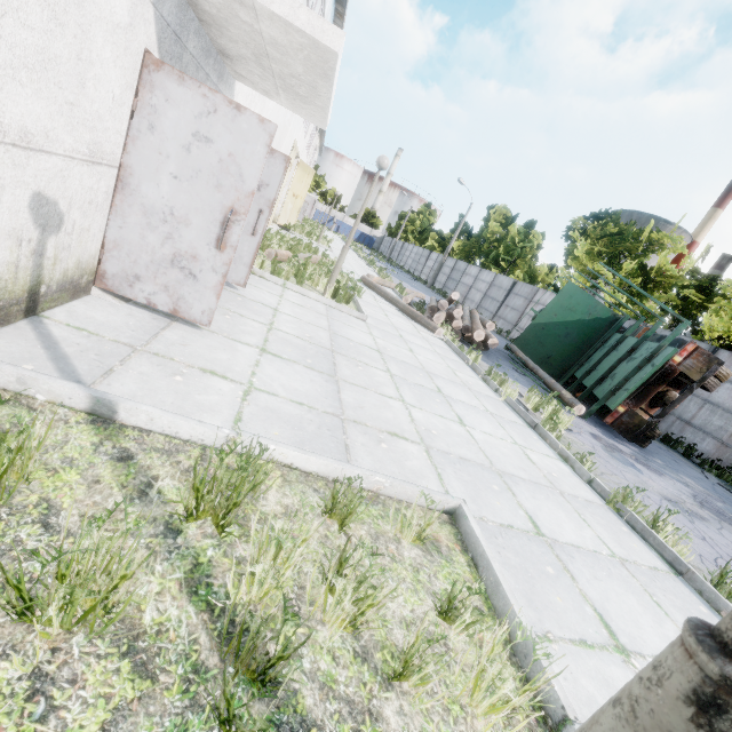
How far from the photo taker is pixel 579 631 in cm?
256

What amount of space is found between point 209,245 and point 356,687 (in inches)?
149

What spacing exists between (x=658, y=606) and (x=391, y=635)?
2951 mm

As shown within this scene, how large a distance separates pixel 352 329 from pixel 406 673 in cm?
615

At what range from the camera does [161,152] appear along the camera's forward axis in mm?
3422

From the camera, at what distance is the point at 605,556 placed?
12.1 feet

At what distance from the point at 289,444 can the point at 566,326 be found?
47.5 ft

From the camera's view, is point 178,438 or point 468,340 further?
point 468,340

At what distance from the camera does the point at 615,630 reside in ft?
8.99

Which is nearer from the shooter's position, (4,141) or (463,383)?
(4,141)

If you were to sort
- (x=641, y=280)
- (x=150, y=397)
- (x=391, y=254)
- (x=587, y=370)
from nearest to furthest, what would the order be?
(x=150, y=397) < (x=587, y=370) < (x=641, y=280) < (x=391, y=254)

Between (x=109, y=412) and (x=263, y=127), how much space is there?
286cm

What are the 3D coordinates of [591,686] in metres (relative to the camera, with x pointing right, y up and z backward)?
(1.35, -1.92, -2.19)

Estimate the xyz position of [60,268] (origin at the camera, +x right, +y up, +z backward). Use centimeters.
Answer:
(-261, 83, -312)

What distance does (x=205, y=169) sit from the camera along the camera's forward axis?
3520 mm

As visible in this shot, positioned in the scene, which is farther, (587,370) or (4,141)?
(587,370)

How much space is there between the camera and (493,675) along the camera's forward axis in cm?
169

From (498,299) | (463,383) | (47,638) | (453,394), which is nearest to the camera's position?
(47,638)

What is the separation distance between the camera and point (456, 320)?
1248cm

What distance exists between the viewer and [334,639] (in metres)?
1.59

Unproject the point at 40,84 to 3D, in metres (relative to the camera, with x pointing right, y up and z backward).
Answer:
(-1.99, 1.72, -2.24)

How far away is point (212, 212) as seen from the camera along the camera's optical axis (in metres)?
3.67

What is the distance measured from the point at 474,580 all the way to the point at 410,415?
91.9 inches
